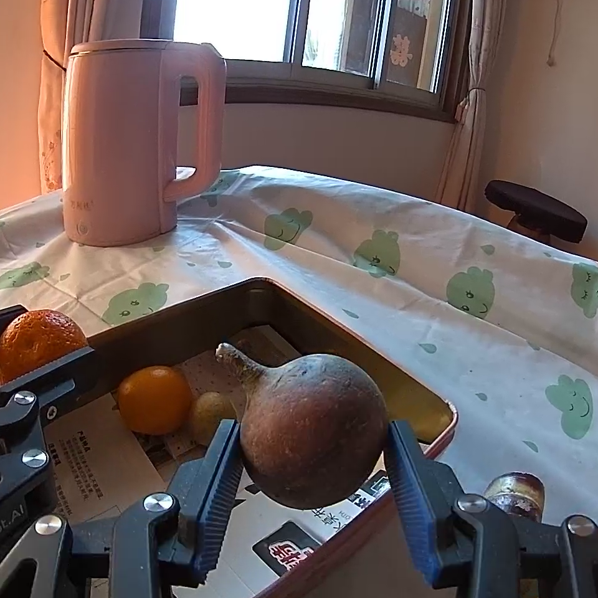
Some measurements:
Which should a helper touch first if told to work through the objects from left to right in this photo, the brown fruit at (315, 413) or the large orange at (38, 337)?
the large orange
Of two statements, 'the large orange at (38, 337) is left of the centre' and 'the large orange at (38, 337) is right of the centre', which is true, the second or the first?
the first
